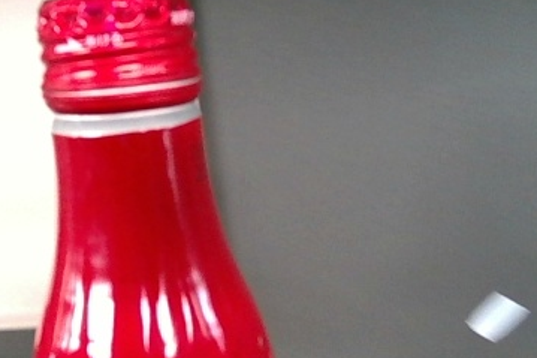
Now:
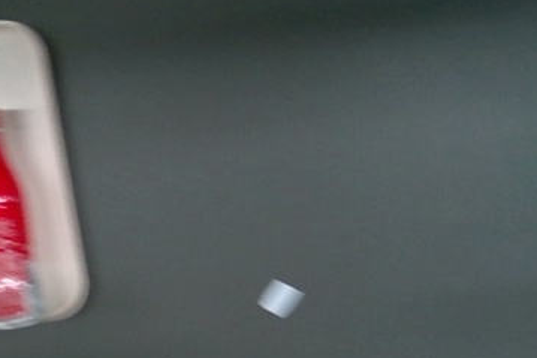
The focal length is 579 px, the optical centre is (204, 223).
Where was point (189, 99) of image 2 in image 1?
[397, 19]
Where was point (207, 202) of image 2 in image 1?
[408, 177]
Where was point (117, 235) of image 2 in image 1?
[272, 216]
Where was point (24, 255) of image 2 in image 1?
hidden
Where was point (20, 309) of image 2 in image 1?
hidden
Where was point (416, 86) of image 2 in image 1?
out of view
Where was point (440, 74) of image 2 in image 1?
out of view
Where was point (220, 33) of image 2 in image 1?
out of view
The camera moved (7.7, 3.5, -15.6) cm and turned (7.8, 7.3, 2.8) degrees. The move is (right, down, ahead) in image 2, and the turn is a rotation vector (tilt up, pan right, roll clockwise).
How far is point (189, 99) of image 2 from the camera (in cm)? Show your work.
Match in image 1: (397, 19)
Lens distortion: small
Corrected for the turn = (397, 19) rotated by (-7.8, -7.3, -2.8) degrees = (305, 102)
Shift in x = 305 - 189 = 116 px
Pixels from centre = 305 - 204 = 101 px
Depth = (focal length × move right - pixels from centre × move ahead) / shift = (579 × 7.7 - 101 × (-15.6)) / 116 = (4458.3 - (-1575.6)) / 116 = 6033.9 / 116 = 52.0 cm
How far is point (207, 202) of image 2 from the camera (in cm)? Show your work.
Match in image 1: (408, 177)
Lens distortion: small
Corrected for the turn = (408, 177) rotated by (-7.8, -7.3, -2.8) degrees = (327, 248)
Shift in x = 327 - 207 = 120 px
Pixels from centre = 327 - 204 = 123 px
Depth = (focal length × move right - pixels from centre × move ahead) / shift = (579 × 7.7 - 123 × (-15.6)) / 120 = (4458.3 - (-1918.8)) / 120 = 6377.1 / 120 = 53.1 cm
